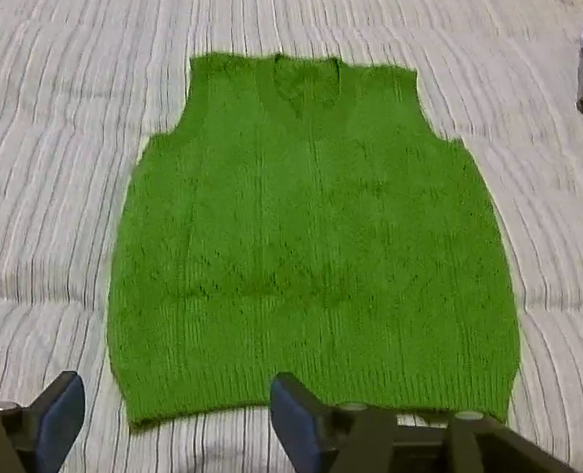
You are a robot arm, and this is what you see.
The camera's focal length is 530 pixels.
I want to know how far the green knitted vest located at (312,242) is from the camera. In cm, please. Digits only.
52.8

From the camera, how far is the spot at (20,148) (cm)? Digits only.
60.5

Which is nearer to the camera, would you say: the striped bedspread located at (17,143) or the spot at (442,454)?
spot at (442,454)

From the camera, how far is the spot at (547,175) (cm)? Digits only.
67.7

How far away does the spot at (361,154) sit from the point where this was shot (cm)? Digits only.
62.9

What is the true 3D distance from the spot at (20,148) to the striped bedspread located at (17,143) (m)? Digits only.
0.012

